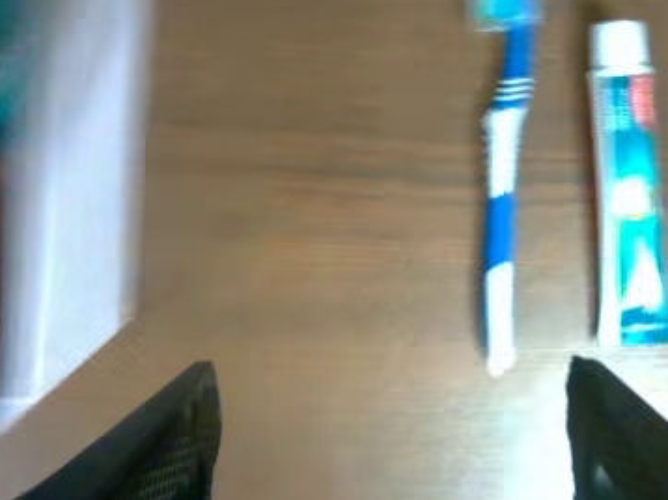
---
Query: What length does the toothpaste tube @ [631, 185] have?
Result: Lengthwise, the toothpaste tube @ [631, 185] comes in at around 143 millimeters.
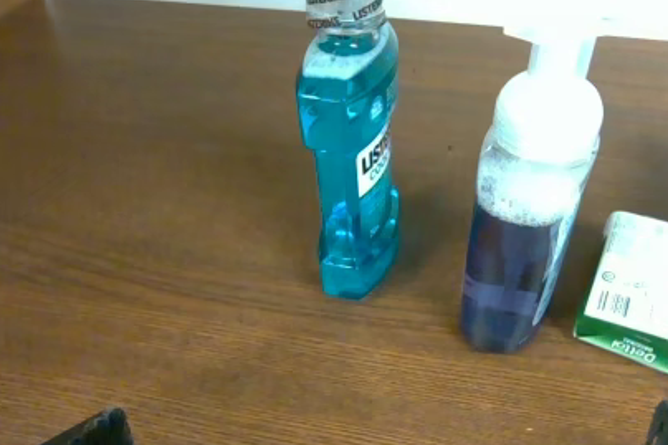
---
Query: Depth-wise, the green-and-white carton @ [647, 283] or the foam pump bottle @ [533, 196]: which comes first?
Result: Of the green-and-white carton @ [647, 283] and the foam pump bottle @ [533, 196], nearest the camera position is the foam pump bottle.
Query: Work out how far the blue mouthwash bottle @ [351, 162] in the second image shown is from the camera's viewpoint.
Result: The image puts the blue mouthwash bottle @ [351, 162] in the second image shown at a depth of 236 millimeters.
